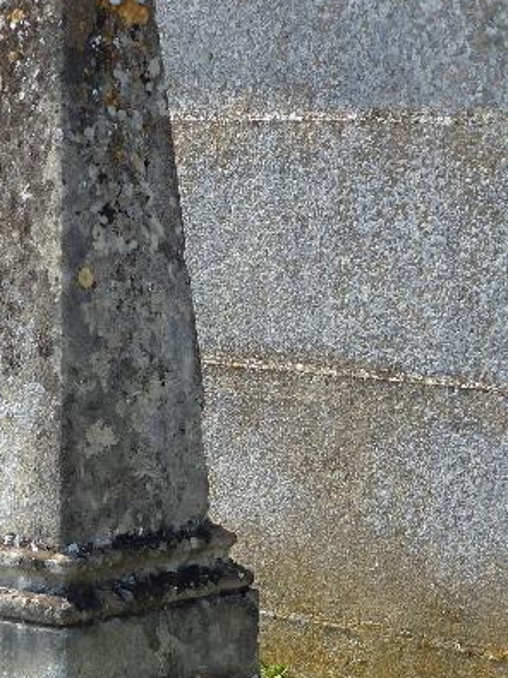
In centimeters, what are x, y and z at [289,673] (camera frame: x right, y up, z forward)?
(10, -96, 536)

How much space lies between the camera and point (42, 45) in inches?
161

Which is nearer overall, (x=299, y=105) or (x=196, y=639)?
(x=196, y=639)

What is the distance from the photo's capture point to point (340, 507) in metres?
5.25

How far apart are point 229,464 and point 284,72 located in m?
1.14

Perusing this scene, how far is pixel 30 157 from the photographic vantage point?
4.10m

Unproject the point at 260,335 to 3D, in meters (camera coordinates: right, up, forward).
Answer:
(0.02, 0.01, 5.39)

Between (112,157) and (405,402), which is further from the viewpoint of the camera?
(405,402)

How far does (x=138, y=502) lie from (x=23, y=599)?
13.4 inches

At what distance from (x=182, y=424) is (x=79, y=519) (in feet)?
1.20

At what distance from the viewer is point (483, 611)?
5.02m

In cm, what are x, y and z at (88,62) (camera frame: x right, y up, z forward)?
(-36, 61, 412)

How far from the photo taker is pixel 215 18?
17.8ft

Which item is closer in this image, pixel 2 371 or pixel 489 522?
pixel 2 371

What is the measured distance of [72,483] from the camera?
13.3 ft

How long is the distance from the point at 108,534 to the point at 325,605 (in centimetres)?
134

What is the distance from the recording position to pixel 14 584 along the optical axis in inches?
161

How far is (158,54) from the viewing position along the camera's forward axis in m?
4.31

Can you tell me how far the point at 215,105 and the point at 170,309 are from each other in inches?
52.7

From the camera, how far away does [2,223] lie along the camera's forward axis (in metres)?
4.15

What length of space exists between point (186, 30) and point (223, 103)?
0.26 meters
